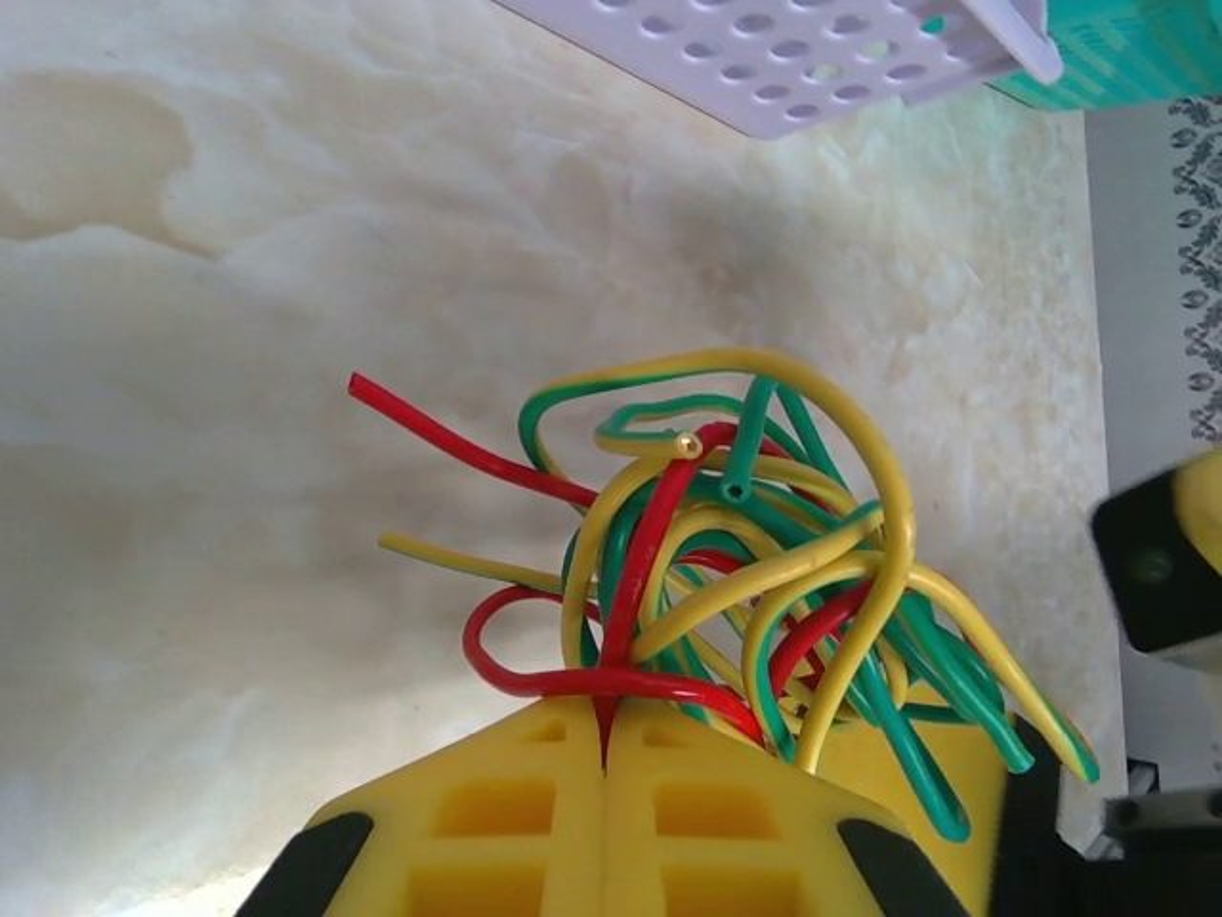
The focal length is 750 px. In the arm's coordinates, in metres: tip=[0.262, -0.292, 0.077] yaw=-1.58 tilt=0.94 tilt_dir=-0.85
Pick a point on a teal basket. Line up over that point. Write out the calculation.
Teal basket: at (1131, 52)
Going straight down, the gripper lands at: (358, 675)
Gap right in the image: about 0.292 m
Gap up in the image: about 0.233 m
Image right, in the arm's axes = (cos(yaw), sin(yaw)) = (cos(-1.58), sin(-1.58)) = (-0.009, -1.000)
Image up, in the arm's axes = (-sin(yaw), cos(yaw)) = (1.000, -0.009)
Move = gap right * image right + gap up * image up = 0.292 * (-0.009, -1.000) + 0.233 * (1.000, -0.009) = (0.230, -0.294) m
Goal = tip + move = (0.262, -0.292) + (0.230, -0.294) = (0.492, -0.586) m
Length of the move = sqrt(0.230^2 + (-0.294)^2) = 0.373 m
Lined up to begin with (within 0.02 m)? 0.373 >= 0.02, so no
